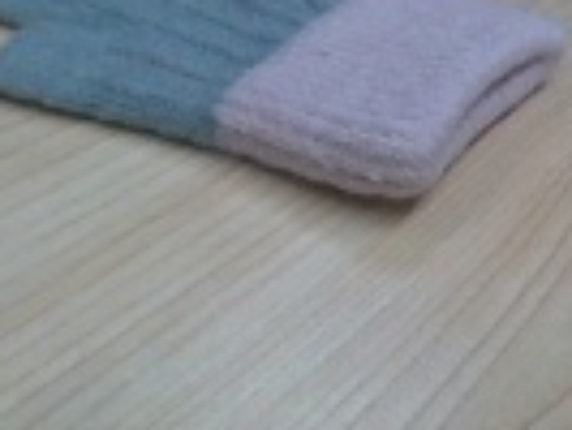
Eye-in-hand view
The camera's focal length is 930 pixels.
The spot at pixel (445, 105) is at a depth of 20cm.
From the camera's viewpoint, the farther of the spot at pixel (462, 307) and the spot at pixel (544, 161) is the spot at pixel (544, 161).
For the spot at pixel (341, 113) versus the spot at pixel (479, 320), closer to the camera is the spot at pixel (479, 320).
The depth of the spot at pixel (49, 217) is 20cm.
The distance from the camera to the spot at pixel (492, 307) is 18cm.
